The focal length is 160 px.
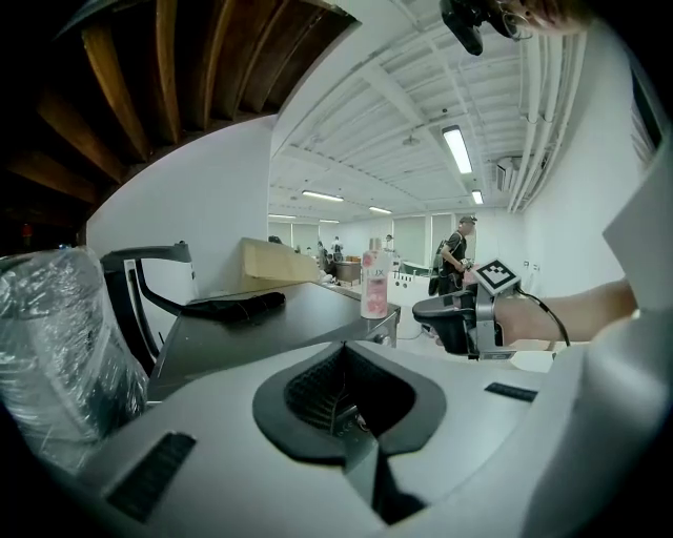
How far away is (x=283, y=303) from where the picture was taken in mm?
536

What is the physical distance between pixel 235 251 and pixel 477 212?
231.66 inches

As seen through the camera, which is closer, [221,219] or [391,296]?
[221,219]

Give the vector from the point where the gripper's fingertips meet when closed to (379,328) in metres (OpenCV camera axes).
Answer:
(0.098, 0.105, 0.268)

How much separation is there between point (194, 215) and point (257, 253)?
769mm

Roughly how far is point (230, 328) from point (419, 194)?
4.990 meters

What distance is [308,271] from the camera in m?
1.171

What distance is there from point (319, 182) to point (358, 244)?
8.249ft

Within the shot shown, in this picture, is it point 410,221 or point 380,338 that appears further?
point 410,221

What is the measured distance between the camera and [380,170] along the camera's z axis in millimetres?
2877

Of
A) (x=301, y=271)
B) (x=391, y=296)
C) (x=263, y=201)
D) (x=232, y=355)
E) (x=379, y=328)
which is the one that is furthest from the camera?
(x=391, y=296)

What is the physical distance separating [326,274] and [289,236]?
6.042 ft

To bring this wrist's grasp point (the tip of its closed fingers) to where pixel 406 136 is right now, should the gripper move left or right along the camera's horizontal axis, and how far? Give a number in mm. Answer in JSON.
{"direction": "right", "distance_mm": 800}

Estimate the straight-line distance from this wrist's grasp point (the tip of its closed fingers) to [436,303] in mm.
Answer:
201

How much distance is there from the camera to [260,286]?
926 mm

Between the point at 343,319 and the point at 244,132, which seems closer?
the point at 343,319

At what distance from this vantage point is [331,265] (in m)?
5.216

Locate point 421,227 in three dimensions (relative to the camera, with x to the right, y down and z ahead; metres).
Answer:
(2.686, -1.228, 4.658)

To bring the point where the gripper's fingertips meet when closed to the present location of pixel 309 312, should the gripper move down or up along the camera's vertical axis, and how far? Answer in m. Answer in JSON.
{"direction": "down", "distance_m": 0.089}

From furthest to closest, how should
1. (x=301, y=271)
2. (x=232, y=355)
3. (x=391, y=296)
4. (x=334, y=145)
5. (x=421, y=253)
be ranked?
(x=421, y=253) → (x=391, y=296) → (x=334, y=145) → (x=301, y=271) → (x=232, y=355)

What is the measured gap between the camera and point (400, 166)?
2.594m

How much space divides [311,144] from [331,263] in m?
3.614

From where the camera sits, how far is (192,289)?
0.874 metres

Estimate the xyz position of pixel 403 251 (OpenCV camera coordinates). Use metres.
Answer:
(2.185, -0.468, 5.005)

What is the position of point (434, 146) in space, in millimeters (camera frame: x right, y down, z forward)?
(1263, -1547, 1571)

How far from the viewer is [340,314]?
1.476ft

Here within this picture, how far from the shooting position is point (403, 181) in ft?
10.592
